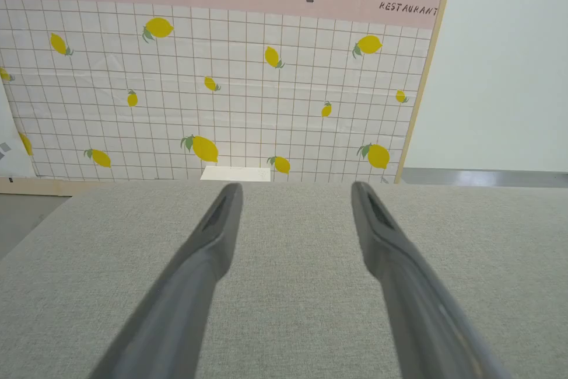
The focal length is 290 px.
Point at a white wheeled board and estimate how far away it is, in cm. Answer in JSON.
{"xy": [544, 68], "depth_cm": 105.4}
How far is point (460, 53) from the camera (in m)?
1.011
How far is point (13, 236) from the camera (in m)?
0.816
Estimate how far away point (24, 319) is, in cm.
22.8
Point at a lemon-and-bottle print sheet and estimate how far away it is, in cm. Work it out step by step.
Pixel: (235, 78)
Opposite edges: (1, 77), (420, 77)
Apparent size = 420 − 1 = 419 px
Actual size ≈ 124.7 cm
Depth = focal length × actual size ÷ apparent size = 290 × 124.7 ÷ 419 = 86.3 cm
